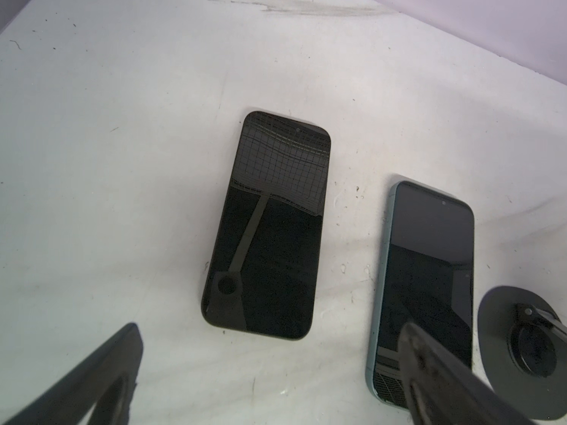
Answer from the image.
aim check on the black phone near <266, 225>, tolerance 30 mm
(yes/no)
Yes.
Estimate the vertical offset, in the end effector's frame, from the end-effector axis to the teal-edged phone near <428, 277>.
Down by 51 mm.
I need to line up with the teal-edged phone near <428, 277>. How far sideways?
Right by 118 mm.
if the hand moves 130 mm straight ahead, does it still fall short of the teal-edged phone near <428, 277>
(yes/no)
No.
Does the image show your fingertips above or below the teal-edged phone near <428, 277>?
Below.
